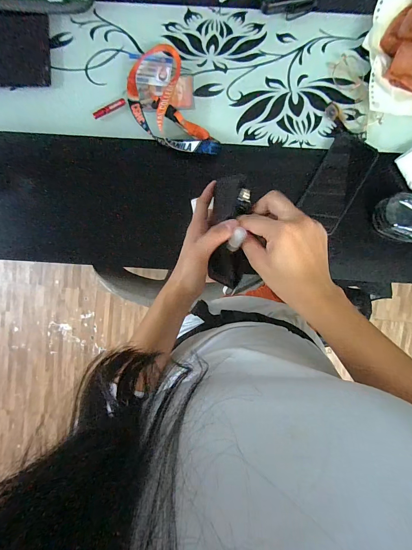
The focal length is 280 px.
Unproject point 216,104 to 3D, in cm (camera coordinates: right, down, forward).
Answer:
(1.9, -30.6, 50.5)

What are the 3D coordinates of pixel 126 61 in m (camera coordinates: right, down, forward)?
(-0.143, -0.381, 0.500)

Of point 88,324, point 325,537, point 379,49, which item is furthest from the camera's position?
point 88,324

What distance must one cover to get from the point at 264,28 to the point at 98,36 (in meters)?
0.294

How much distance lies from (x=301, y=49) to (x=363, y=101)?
0.470ft

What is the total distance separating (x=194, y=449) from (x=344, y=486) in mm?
79

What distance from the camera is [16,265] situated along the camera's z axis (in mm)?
1271

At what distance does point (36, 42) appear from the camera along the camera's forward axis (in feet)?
1.883

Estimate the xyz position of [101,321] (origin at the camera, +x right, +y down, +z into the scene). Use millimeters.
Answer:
(-484, 214, 1299)

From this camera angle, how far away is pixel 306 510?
134 mm

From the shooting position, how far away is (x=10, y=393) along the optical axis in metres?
1.342

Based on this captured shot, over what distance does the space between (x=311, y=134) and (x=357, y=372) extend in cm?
41.3

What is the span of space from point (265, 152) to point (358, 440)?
47.6cm

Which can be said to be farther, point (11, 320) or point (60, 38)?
point (11, 320)

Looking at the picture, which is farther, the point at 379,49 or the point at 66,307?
the point at 66,307

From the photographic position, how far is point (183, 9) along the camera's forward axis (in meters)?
0.494

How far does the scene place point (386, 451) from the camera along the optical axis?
0.152m

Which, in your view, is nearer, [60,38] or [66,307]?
[60,38]

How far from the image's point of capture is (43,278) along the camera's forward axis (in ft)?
4.211

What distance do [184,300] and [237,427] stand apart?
0.562 ft

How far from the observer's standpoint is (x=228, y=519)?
0.135m

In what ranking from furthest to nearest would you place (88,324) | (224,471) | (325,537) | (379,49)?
(88,324)
(379,49)
(224,471)
(325,537)

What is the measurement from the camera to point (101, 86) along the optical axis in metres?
0.505
